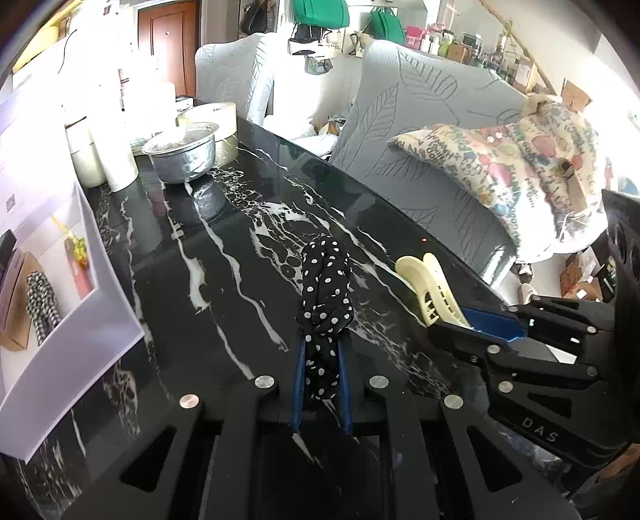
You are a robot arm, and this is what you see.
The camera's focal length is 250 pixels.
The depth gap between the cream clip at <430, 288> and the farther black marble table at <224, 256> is 3.6 centimetres.
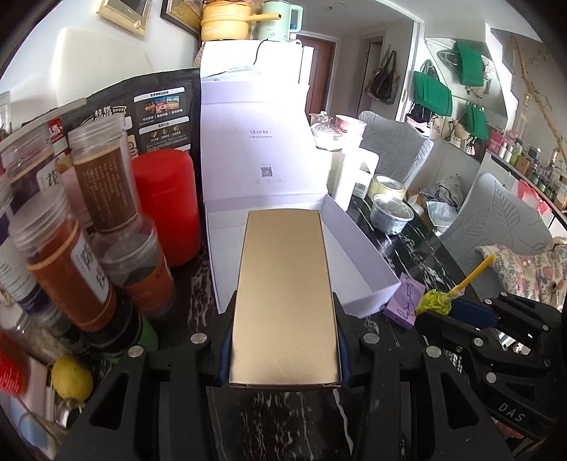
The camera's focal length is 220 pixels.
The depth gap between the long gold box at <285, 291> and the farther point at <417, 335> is 15.0 centimetres.
